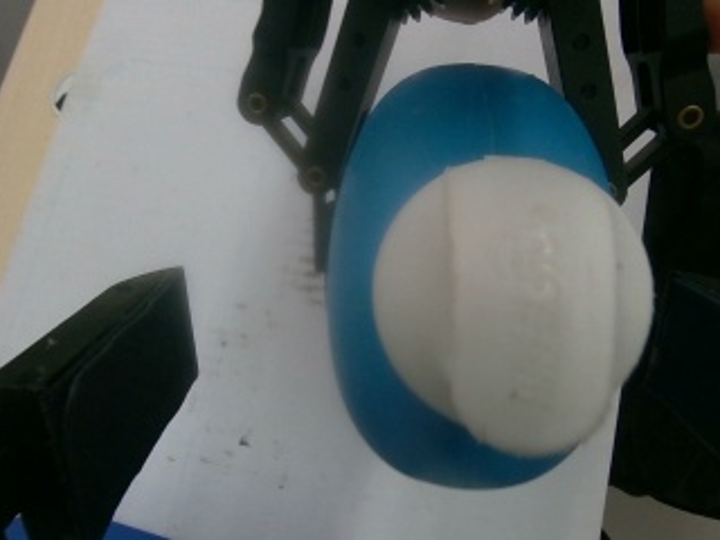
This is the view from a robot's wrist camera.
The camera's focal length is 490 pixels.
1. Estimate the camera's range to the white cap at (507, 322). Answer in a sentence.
The white cap at (507, 322) lies at roughly 0.044 m from the camera.
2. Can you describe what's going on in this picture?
A rounded blue object with a large white cap-like top is seen from close up, above a pale surface with some dark smudges. Black gripper jaws poke in from the left and right edges, and black mechanical arms with linkages sit on either side of the object at the top.
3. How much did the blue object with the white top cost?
The photo can't tell me that.
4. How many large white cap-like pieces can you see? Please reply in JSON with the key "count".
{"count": 1}
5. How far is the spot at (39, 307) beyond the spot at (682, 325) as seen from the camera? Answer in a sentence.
Along the optical axis, the spot at (39, 307) lies beyond the spot at (682, 325) by 0.316 m.
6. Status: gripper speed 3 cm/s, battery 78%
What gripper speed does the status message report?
3 cm/s
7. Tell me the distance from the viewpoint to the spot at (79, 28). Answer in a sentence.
From the lens, the spot at (79, 28) is about 0.481 m away.
